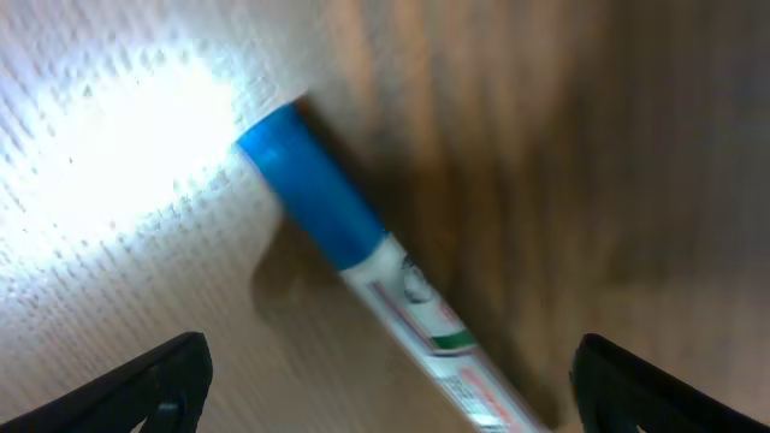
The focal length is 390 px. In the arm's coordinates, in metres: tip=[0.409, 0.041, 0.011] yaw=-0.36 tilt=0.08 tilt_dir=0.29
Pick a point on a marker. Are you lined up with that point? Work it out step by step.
Marker: pixel (361, 272)
Where the gripper would land: (381, 327)
Offset right in the image ≈ -0.005 m
Offset up in the image ≈ 0.018 m
Image right, in the arm's axes = (cos(yaw), sin(yaw)) = (cos(-0.36), sin(-0.36)) = (0.936, -0.352)
Image up, in the arm's axes = (-sin(yaw), cos(yaw)) = (0.352, 0.936)
Move = offset right × image right + offset up × image up = -0.005 × (0.936, -0.352) + 0.018 × (0.352, 0.936) = (0.002, 0.019) m
Goal = tip + move = (0.409, 0.041) + (0.002, 0.019) = (0.411, 0.060) m
Distance to move = √(0.002² + 0.019²) = 0.019 m
Lined up (within 0.02 m)? 0.019 < 0.02, so yes
